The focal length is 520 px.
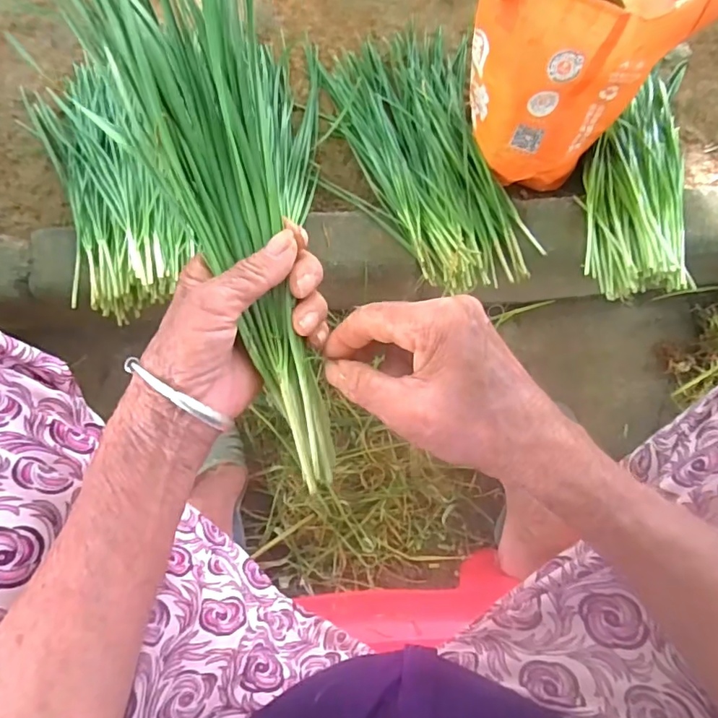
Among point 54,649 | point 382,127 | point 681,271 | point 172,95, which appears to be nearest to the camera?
point 54,649

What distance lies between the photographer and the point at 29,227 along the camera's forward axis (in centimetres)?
70.9

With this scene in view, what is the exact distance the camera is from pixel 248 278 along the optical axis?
26.3 centimetres

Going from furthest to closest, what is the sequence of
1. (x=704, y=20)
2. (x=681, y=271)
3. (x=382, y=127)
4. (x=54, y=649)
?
(x=382, y=127)
(x=681, y=271)
(x=704, y=20)
(x=54, y=649)

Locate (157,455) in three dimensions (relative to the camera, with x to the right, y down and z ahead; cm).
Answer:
(-10.2, 4.9, 26.1)

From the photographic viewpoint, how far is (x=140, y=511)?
25.5cm

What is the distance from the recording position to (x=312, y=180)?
71.5 centimetres

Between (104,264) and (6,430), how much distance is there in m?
0.39

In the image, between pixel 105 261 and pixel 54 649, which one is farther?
pixel 105 261

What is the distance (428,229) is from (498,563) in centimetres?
40.8

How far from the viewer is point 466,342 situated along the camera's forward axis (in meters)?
0.23

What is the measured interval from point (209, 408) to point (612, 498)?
0.20m

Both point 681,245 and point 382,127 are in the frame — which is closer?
point 681,245

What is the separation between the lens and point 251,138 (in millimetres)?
277

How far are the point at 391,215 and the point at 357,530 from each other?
0.42 m

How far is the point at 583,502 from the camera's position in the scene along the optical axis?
0.749 feet

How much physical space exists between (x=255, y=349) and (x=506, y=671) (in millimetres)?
242

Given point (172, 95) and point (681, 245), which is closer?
point (172, 95)

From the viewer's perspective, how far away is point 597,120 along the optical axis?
60.9cm

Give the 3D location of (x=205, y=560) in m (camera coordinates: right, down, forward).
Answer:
(-0.104, 0.137, 0.352)

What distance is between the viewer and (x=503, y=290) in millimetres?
783

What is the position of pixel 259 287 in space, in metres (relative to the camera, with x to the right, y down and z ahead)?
(-0.051, -0.036, 0.266)

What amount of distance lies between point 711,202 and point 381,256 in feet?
1.49
